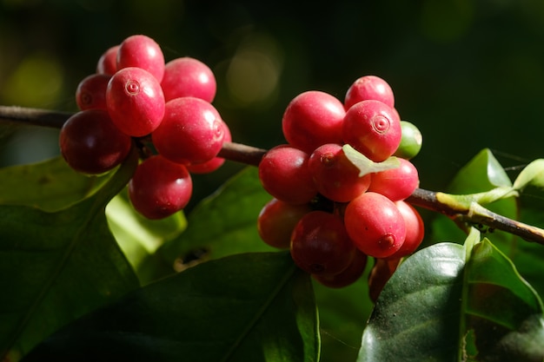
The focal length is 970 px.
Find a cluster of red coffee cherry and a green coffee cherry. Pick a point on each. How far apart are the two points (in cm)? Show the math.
Cluster of red coffee cherry: pixel (339, 187), depth ≈ 19.3 cm
Green coffee cherry: pixel (409, 141), depth ≈ 20.7 cm
Difference in the image plane ≈ 1.9 cm
Depth difference = 20.7 - 19.3 = 1.4 cm
Straight-line distance = √(difference in the image plane² + depth difference²) = √(1.9² + 1.4²) = 2.4 cm
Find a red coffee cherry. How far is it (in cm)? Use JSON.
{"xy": [93, 142], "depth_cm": 20.6}
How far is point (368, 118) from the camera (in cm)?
19.3
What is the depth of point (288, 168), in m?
0.199
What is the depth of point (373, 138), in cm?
19.3
